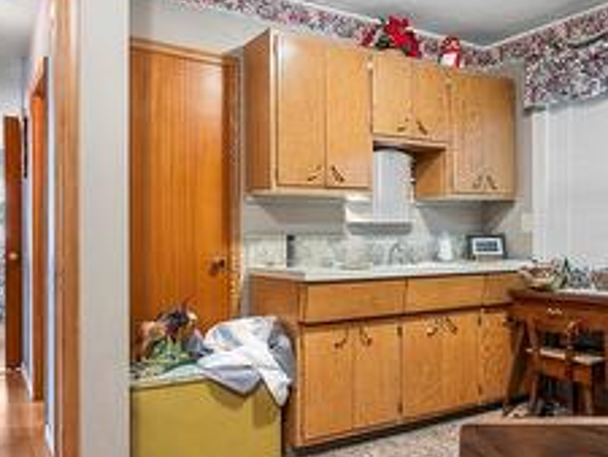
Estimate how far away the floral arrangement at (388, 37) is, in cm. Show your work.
Edge pixels: (362, 38), (422, 51)
True size ≈ 38.1 cm
Apparent size = √((422 - 362)² + (51 - 38)²) = 61 px
Focal length ≈ 580 px
Distance from the camera = focal length · true size / apparent size = 580 · 38.1 / 61 = 362.3 cm
